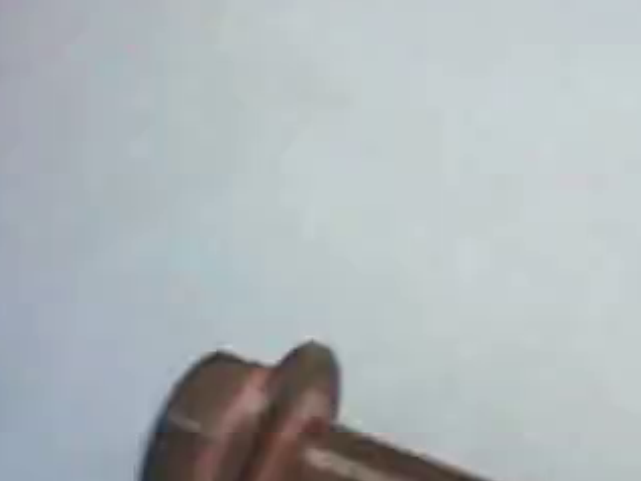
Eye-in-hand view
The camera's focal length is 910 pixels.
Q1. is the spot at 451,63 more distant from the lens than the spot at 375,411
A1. yes

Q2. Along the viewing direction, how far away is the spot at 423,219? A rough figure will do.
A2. Depth: 242 mm.

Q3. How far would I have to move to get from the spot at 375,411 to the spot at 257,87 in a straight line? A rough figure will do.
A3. I'd say 106 mm.

